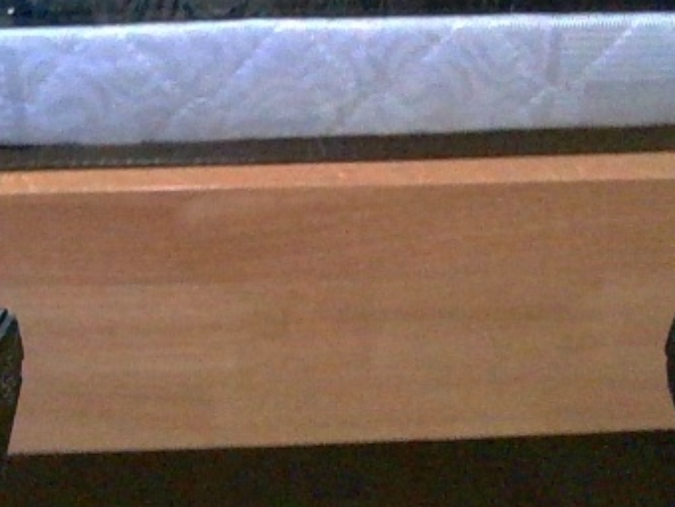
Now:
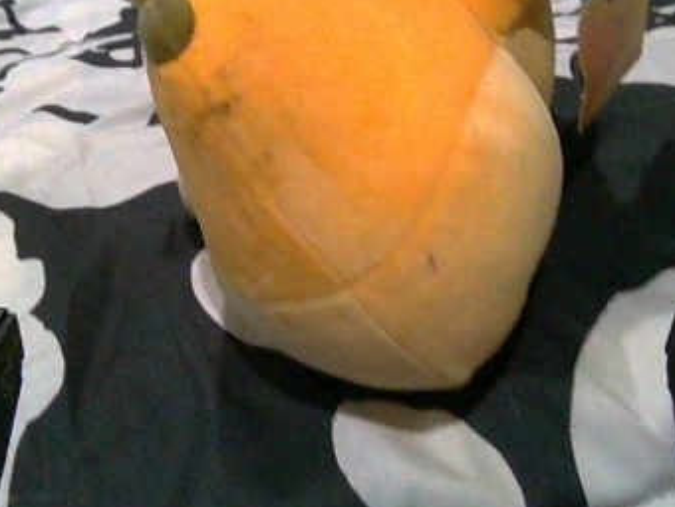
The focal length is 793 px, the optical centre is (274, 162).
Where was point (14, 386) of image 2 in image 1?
on the gripper
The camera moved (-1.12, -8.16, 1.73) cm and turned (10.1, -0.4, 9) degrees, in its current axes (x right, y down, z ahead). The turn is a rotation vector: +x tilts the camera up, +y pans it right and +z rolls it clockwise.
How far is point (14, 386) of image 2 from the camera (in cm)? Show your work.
In image 1: it moves with the camera, so can't triangulate
Depth ≈ 10.0 cm
